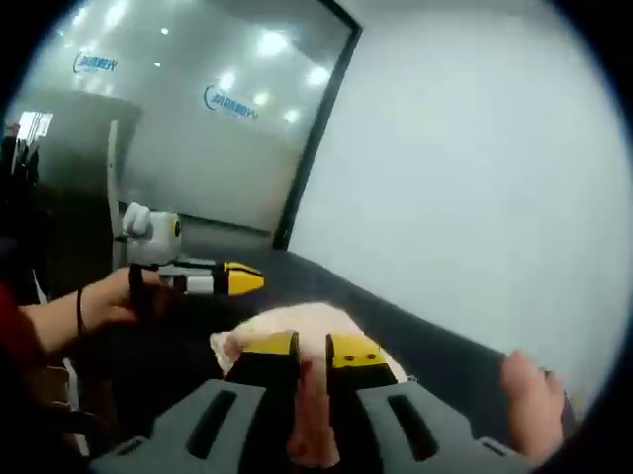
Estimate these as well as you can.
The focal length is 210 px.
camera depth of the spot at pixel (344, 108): 88.3 centimeters
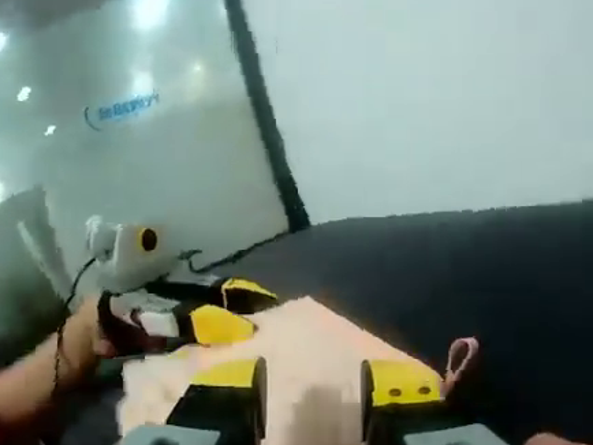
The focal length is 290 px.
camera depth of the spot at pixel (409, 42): 43.8 centimeters
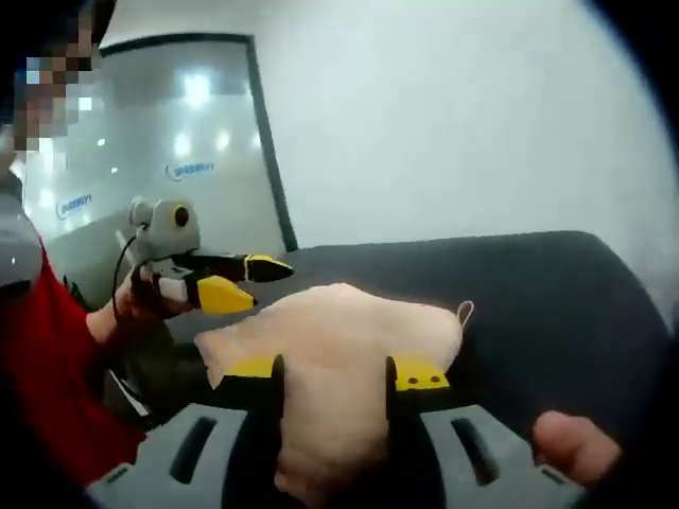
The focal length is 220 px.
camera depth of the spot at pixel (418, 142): 58.0 centimeters
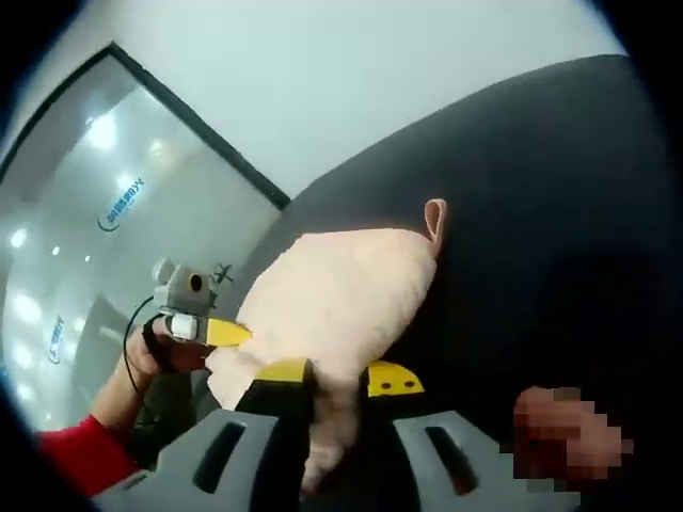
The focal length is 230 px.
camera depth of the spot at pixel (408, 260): 12.0 centimeters
